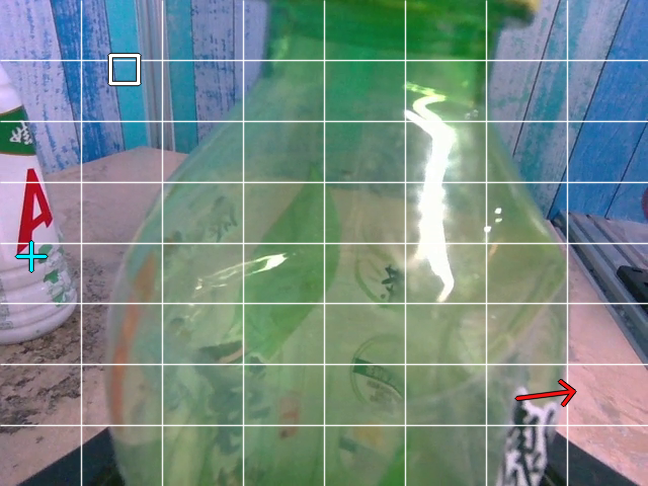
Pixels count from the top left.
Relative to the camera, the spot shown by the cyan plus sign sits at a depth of 10 in.
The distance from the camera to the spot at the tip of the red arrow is 11 in.
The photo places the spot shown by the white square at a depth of 26 in.
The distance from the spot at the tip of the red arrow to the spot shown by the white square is 30 in.
